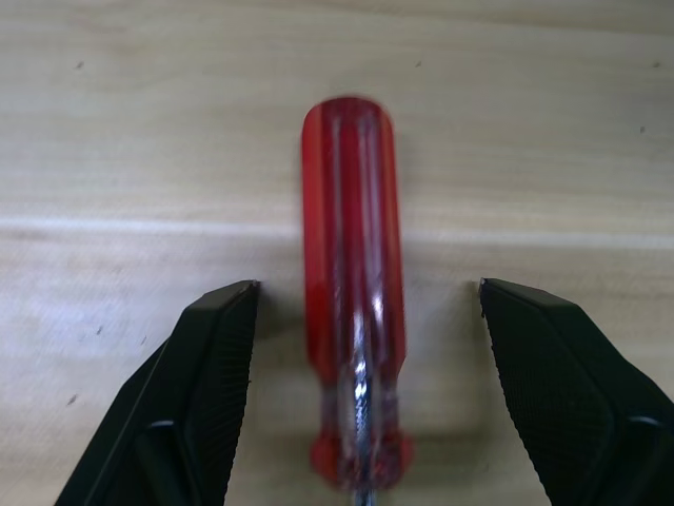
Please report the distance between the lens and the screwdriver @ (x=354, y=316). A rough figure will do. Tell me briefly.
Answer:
The distance from the camera to the screwdriver @ (x=354, y=316) is 0.09 meters.
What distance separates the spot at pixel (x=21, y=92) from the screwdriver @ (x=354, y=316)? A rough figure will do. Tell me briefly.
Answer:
Going straight from the spot at pixel (x=21, y=92) to the screwdriver @ (x=354, y=316) covers 0.11 meters.
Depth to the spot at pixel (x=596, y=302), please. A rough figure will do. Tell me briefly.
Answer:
The depth of the spot at pixel (x=596, y=302) is 0.11 meters.
